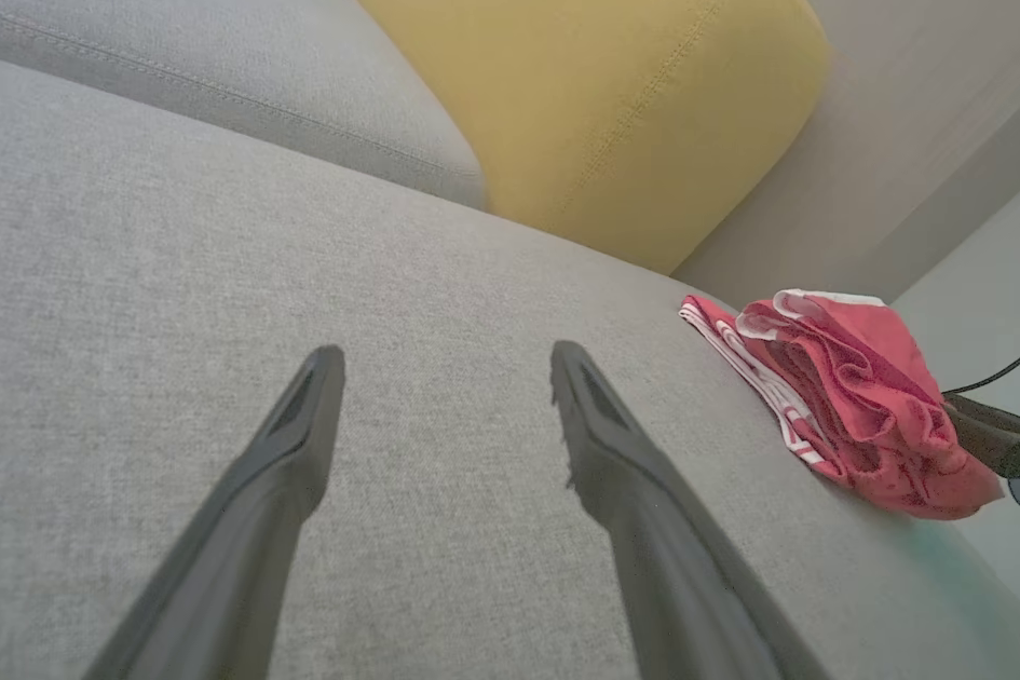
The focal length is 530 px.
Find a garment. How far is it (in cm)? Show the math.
Location: (819, 349)
Edges: (774, 297), (953, 519)
Apparent size = √((953 − 774)² + (519 − 297)²) = 285 px
True size ≈ 18.2 cm
Distance from the camera = focal length × true size ÷ apparent size = 530 × 18.2 ÷ 285 = 33.8 cm
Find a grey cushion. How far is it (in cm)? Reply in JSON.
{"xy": [167, 1], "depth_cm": 44.0}
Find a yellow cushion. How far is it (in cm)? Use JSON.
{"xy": [609, 36], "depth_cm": 57.8}
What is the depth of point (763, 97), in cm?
58.6
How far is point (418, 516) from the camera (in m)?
0.153
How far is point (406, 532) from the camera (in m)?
0.148
